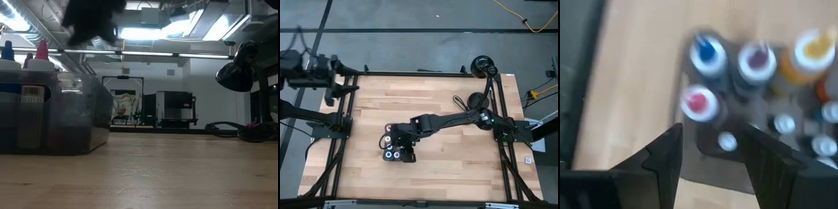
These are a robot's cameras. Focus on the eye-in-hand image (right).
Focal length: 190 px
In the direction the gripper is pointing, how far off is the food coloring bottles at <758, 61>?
Roughly 48 millimeters.

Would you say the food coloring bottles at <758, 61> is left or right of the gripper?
I'm going with right.

